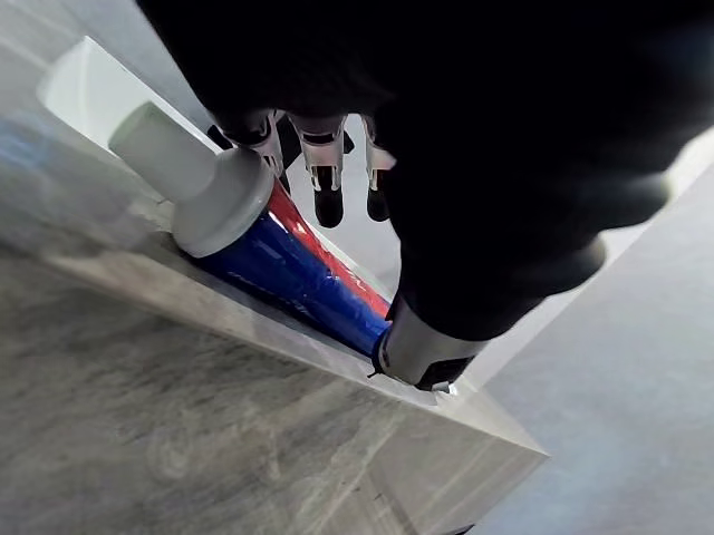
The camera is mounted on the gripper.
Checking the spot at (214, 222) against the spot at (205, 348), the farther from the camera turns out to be the spot at (214, 222).
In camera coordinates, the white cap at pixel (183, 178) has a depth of 9.2 centimetres.
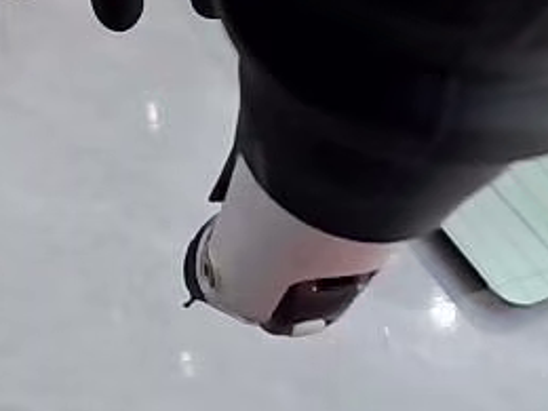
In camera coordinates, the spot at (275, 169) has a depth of 8.6 centimetres.
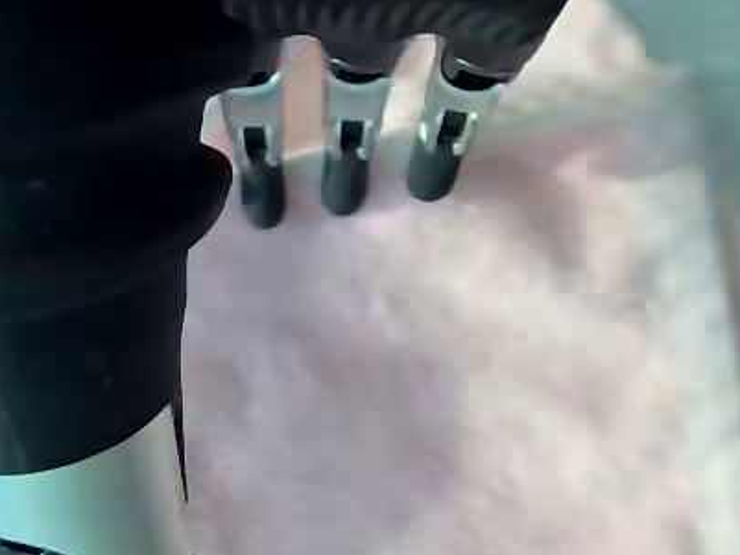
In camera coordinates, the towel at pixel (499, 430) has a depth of 21.9 centimetres.
